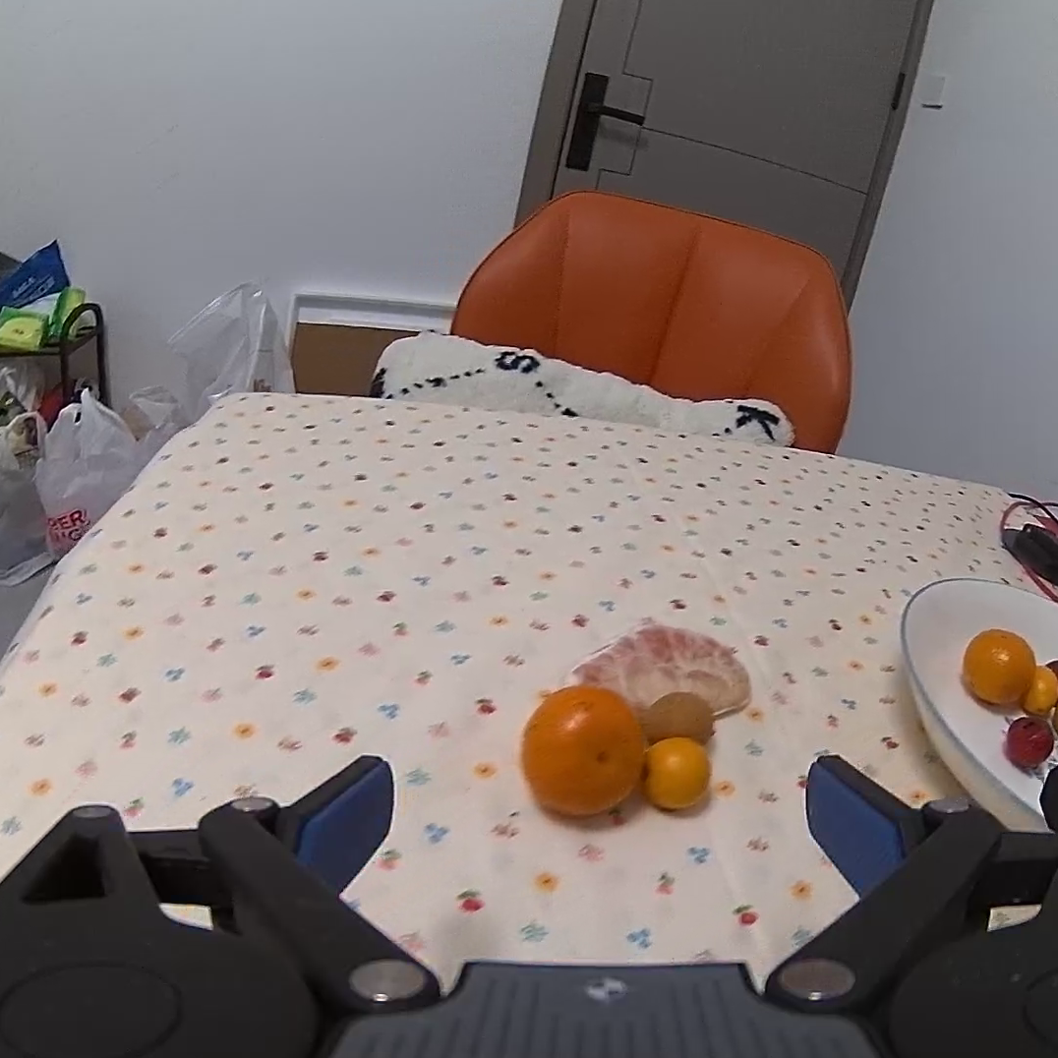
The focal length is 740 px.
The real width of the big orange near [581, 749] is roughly 4.0 centimeters.
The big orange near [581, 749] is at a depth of 22.6 centimeters.
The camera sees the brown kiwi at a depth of 26.6 centimeters.
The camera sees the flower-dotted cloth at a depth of 31.9 centimeters.
